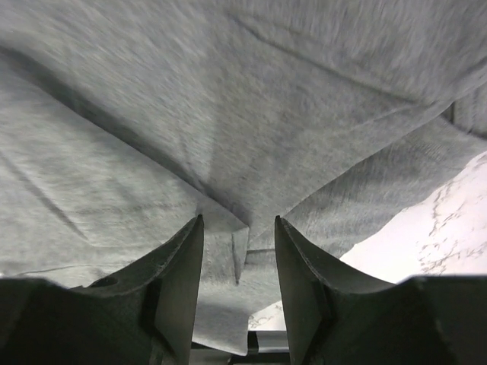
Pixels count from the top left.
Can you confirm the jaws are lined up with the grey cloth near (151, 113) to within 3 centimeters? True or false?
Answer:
false
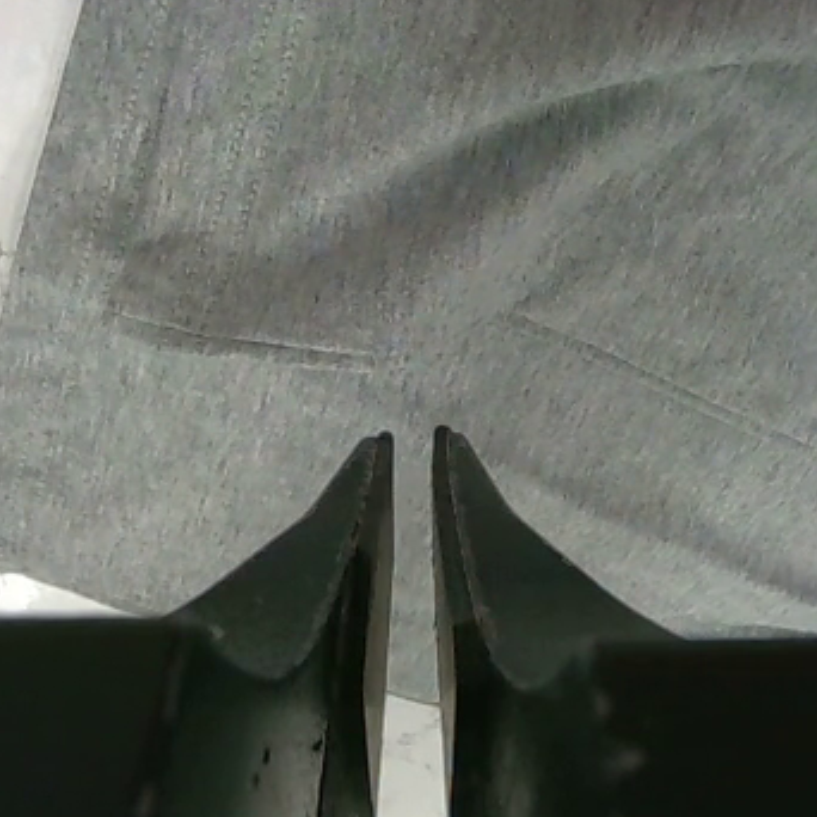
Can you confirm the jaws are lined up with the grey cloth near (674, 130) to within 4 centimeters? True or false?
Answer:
false
